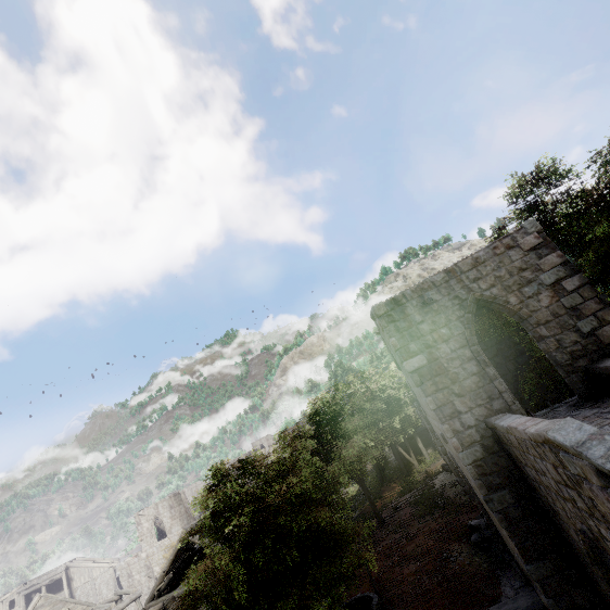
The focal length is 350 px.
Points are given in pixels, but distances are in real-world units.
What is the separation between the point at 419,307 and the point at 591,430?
22.0 feet

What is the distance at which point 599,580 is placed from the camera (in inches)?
326

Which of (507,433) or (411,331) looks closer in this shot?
(507,433)

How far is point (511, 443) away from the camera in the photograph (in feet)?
29.4

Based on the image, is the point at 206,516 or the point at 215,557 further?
the point at 206,516

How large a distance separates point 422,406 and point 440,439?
2123 millimetres

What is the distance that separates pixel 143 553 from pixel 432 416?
159 feet

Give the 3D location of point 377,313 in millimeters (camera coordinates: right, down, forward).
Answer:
(2467, 257, 12111)

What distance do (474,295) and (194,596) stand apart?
12011 mm

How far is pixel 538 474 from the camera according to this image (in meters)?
8.19

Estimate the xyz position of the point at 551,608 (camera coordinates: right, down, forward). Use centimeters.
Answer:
(612, 752, 931)

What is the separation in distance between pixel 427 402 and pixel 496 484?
2.70 meters

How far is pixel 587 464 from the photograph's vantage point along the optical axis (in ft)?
17.0

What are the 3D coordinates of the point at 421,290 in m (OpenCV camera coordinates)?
(3.94, -0.52, 11.98)

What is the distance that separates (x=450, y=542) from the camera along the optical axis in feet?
54.2

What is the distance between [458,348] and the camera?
444 inches

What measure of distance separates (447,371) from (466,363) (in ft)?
2.02

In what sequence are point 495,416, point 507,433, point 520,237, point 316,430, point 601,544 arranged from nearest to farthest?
point 601,544 → point 507,433 → point 495,416 → point 520,237 → point 316,430

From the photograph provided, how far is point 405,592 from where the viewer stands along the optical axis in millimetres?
14392

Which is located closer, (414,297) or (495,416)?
(495,416)

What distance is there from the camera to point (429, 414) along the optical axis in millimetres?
13643

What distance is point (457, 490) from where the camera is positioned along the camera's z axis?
20.9 metres

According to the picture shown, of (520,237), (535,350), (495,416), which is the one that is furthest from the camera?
(535,350)
